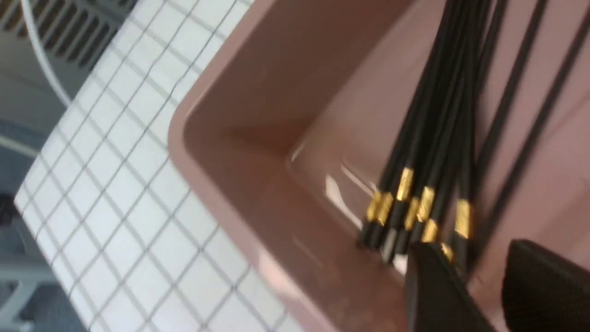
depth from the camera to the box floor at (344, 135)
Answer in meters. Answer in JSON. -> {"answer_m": 0.285}
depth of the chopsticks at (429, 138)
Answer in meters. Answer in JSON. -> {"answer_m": 0.254}
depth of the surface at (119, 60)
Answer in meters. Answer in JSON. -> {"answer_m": 0.429}
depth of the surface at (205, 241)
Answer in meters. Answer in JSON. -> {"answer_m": 0.323}
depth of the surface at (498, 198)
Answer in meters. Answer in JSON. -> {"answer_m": 0.232}
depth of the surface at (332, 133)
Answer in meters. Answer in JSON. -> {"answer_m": 0.290}
